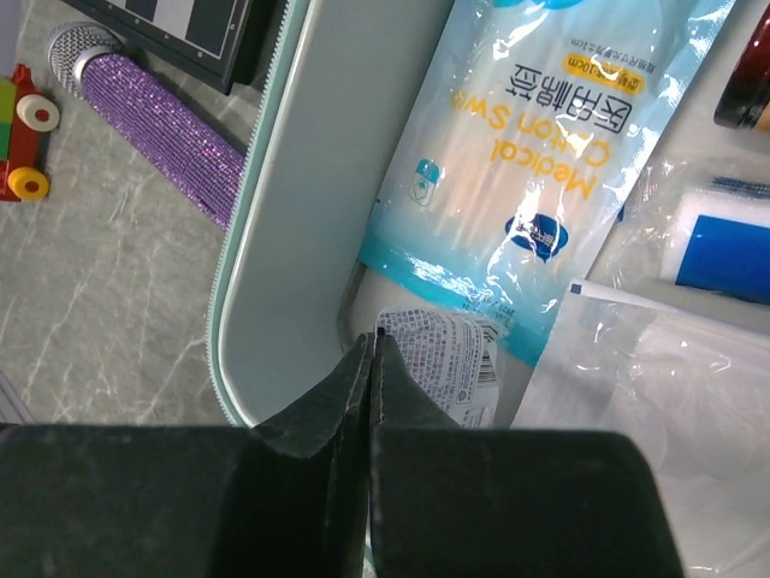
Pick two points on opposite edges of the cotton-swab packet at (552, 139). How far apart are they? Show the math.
Real size ≈ 8.9 cm
Endpoints: (427, 70), (634, 184)
Size in pixels = √((634 − 427)² + (184 − 70)²) = 236 px
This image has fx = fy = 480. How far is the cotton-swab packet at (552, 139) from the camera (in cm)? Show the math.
Depth = focal length × real size ÷ size in pixels = 480 × 8.9 ÷ 236 = 18.1 cm
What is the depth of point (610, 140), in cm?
15.8
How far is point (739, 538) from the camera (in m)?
0.140
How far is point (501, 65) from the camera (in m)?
0.168
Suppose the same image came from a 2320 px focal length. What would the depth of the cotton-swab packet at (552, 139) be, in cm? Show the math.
Depth = focal length × real size ÷ size in pixels = 2320 × 8.9 ÷ 236 = 87.5 cm
